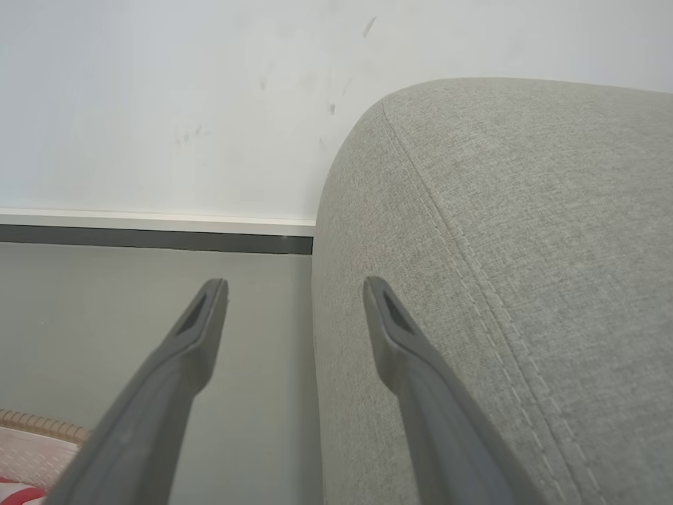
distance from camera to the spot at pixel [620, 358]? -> 10.0 cm
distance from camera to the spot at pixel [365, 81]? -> 42.7 cm
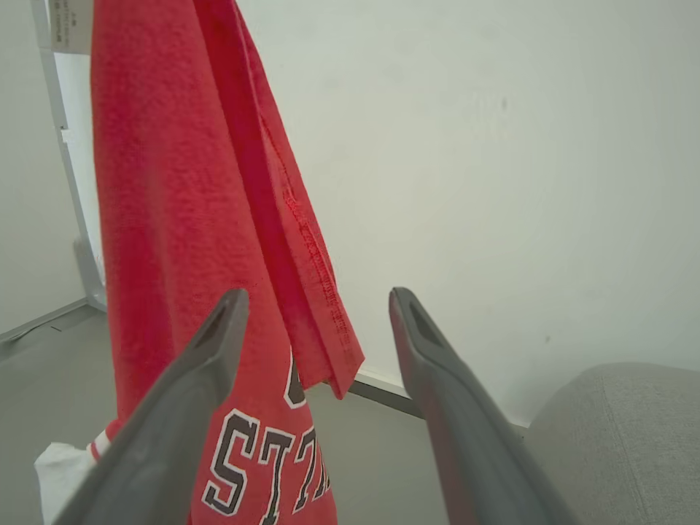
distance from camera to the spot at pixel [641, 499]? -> 26.4 cm
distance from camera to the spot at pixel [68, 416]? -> 62.9 cm
